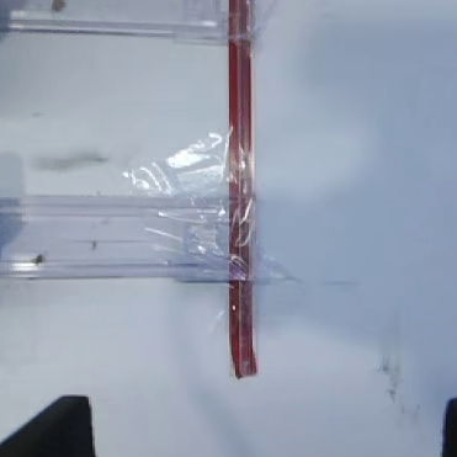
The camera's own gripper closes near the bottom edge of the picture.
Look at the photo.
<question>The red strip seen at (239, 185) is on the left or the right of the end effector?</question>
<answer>Left</answer>
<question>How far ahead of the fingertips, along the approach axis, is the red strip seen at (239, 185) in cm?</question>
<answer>About 17.4 centimetres</answer>
